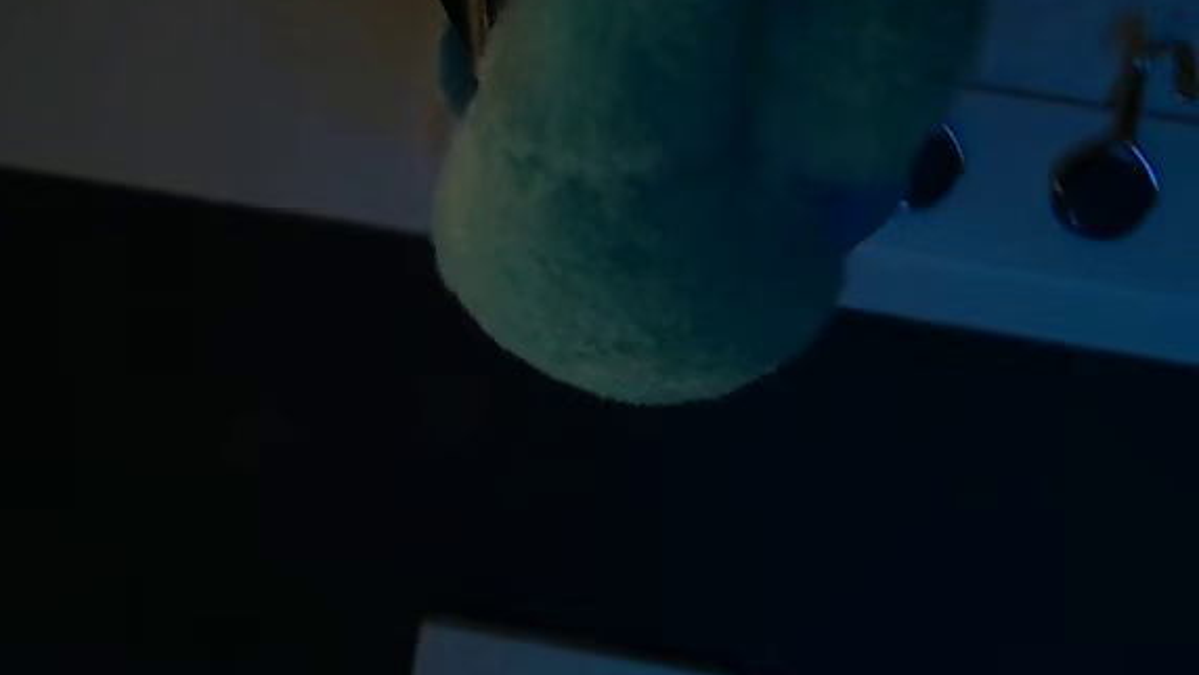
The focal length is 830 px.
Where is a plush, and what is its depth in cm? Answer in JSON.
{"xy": [699, 124], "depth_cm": 6.4}
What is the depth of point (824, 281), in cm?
7.8
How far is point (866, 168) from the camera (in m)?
0.069
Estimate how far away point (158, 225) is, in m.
0.252
